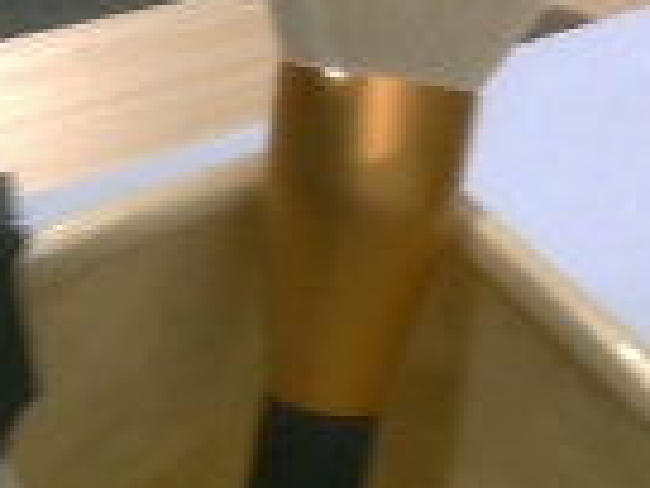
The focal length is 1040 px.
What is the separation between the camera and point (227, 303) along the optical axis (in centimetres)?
15.7

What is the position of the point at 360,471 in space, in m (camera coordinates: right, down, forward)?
(0.005, 0.031, 0.143)

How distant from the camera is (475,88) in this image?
0.450 ft

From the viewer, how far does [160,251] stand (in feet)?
0.466

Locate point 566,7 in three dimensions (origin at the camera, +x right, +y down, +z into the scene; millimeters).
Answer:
(109, -108, 470)

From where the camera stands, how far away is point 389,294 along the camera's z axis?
0.138 m

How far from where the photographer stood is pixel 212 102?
0.369 metres

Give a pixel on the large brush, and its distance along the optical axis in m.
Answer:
[384,131], 0.130 m

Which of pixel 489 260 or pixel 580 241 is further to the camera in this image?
pixel 580 241

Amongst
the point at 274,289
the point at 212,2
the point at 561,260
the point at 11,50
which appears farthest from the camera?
the point at 212,2

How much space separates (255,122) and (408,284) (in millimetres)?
232

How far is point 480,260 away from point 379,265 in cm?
1.9

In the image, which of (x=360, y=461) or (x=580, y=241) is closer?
(x=360, y=461)

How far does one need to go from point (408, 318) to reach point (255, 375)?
4.0 centimetres

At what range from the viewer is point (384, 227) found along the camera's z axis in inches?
5.29

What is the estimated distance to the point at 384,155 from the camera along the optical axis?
0.131m

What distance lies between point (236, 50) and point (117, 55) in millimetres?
46

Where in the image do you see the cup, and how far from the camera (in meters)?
[599,413], 0.140 meters

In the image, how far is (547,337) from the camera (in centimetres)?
14.3
